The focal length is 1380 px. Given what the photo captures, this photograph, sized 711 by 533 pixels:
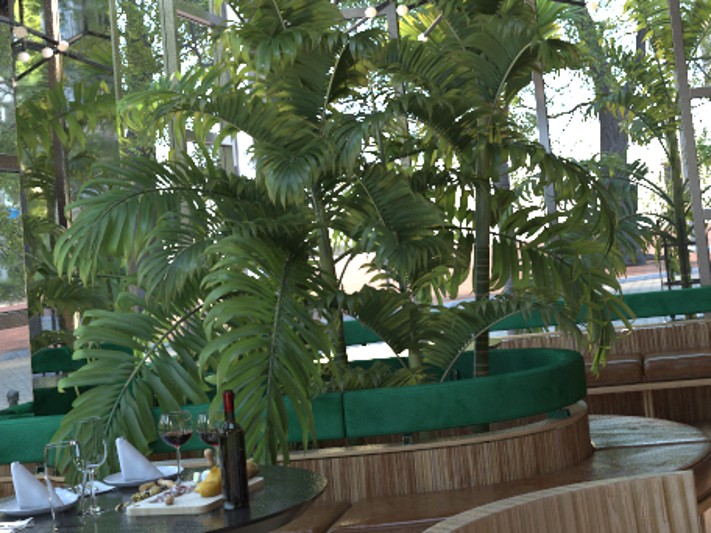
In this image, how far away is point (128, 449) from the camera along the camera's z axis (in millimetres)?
4295

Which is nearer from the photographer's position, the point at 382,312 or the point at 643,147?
the point at 382,312

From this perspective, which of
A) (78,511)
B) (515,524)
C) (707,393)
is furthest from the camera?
(707,393)

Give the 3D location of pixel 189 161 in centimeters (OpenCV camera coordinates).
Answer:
(-71, -45, 598)

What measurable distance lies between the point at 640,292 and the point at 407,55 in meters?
3.70

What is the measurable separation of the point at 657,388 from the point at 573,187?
10.7 feet

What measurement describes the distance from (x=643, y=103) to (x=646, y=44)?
403 millimetres

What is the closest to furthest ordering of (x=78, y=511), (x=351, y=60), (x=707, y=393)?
1. (x=78, y=511)
2. (x=351, y=60)
3. (x=707, y=393)

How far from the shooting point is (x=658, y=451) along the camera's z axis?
5.41m

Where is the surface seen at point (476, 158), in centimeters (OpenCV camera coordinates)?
(50, -45, 576)

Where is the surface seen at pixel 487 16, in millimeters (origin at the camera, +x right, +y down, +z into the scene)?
(520, -989, 5409)

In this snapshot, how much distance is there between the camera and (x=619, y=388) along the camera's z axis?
8626 millimetres

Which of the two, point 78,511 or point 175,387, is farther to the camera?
point 175,387

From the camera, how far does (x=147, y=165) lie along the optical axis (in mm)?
5820

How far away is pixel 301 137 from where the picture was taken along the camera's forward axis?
5842 millimetres

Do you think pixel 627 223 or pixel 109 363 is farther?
pixel 627 223

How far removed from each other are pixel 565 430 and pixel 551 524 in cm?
385

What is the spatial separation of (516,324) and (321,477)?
534 centimetres

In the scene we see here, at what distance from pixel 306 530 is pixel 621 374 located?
4.27 metres

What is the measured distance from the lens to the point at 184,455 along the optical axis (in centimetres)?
659

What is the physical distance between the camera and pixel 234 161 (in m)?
9.50

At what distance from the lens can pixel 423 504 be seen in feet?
16.2

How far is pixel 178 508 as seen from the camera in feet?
12.2
